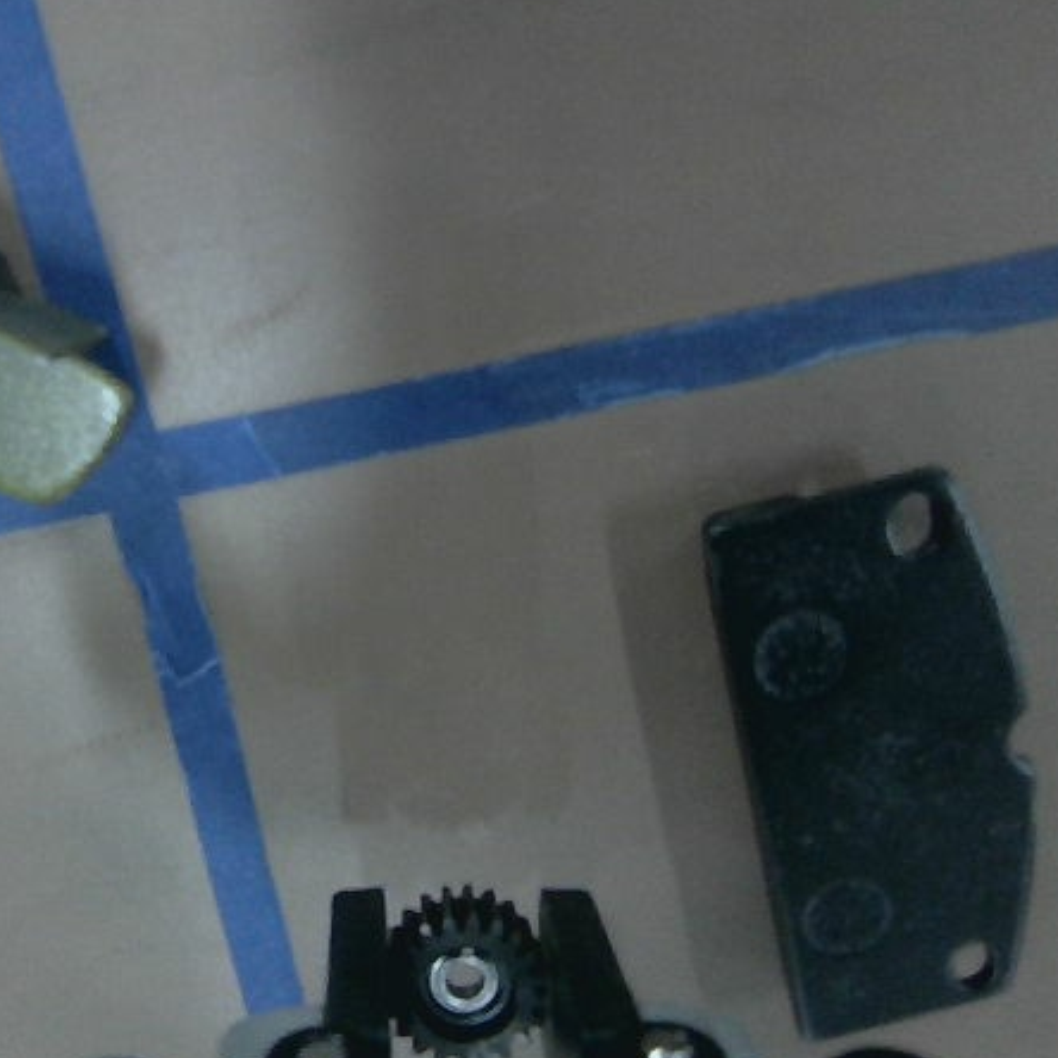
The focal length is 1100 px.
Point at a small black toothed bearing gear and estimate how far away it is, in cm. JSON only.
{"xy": [468, 973], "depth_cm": 14.0}
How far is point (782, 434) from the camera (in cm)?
16.0
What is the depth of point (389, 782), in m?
0.17
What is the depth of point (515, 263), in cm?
15.2
